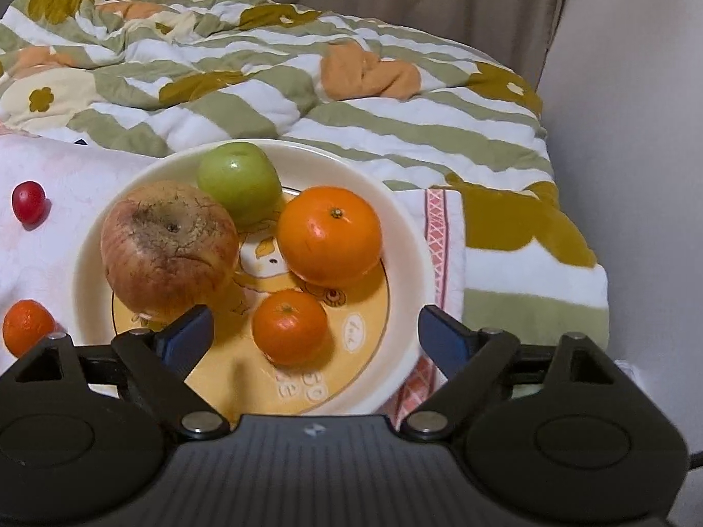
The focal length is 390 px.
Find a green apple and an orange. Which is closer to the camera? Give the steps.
Green apple: pixel (237, 173), depth ≈ 21.7 cm
Orange: pixel (329, 231), depth ≈ 19.6 cm
Comparison: 19.6 < 21.7
Answer: orange
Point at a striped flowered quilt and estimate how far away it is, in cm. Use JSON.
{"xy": [158, 76], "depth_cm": 73.1}
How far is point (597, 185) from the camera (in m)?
0.656
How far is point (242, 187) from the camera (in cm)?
21.7
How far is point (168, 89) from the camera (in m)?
0.693
